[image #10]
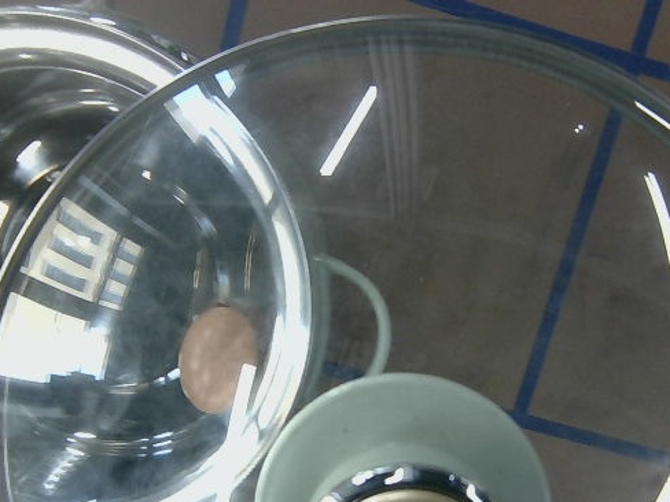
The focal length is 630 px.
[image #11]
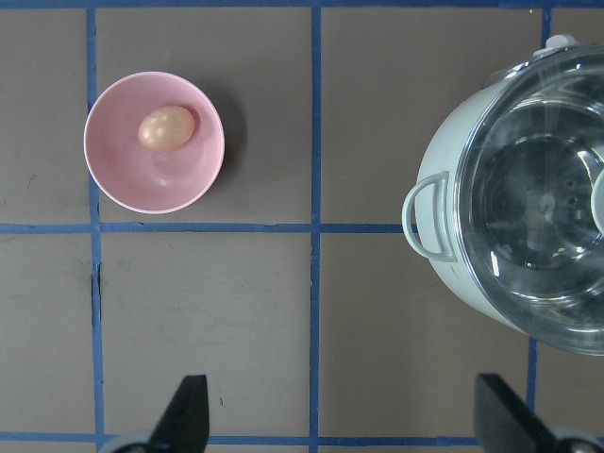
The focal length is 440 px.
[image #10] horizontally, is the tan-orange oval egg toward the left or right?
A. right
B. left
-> B
